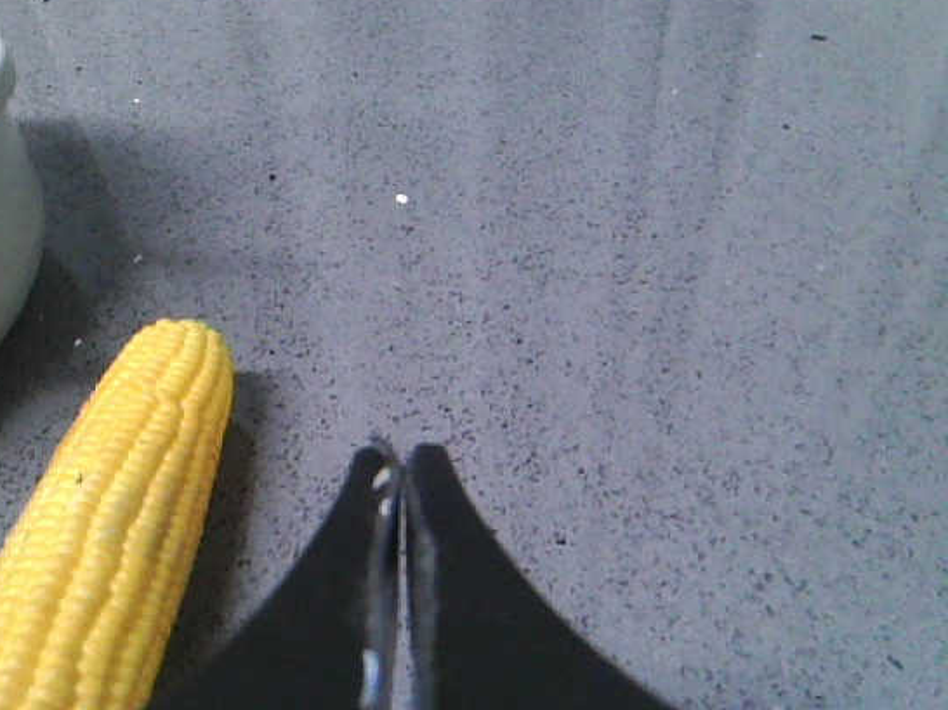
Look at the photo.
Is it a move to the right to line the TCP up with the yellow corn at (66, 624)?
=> no
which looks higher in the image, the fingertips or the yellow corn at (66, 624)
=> the fingertips
